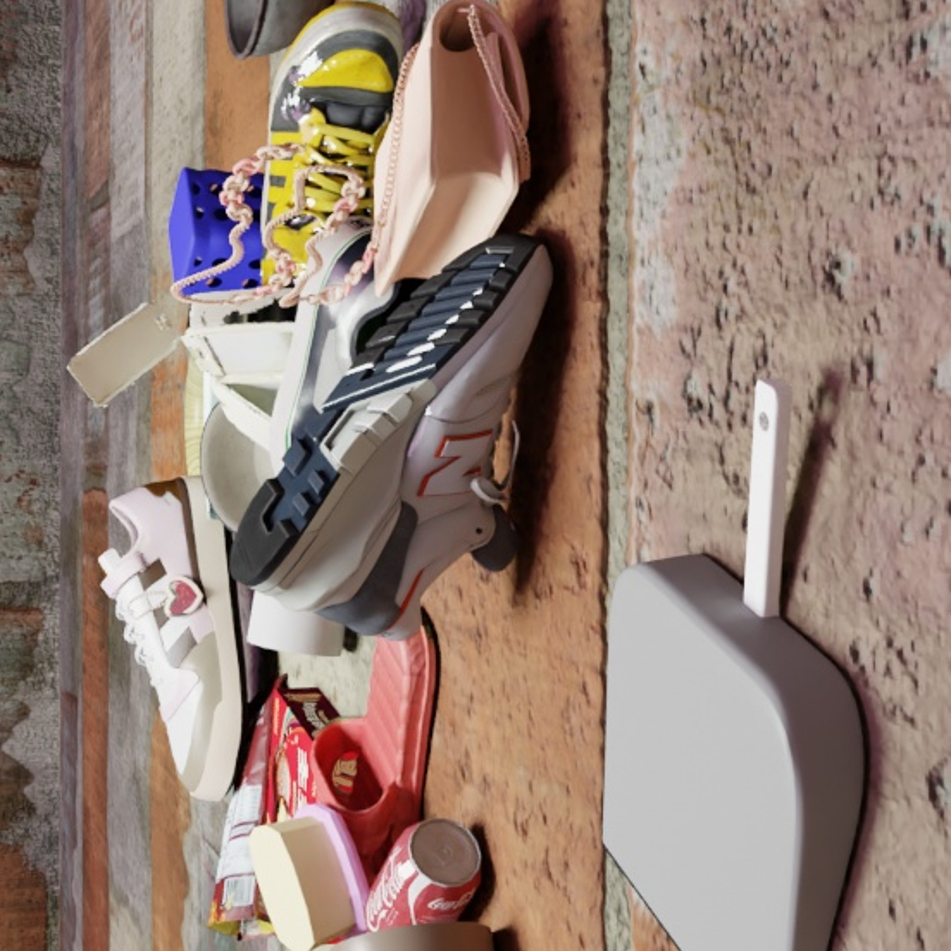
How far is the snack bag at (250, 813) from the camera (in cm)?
136.8
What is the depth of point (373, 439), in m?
0.81
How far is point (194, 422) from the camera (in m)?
1.51
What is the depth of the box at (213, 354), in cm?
111.7
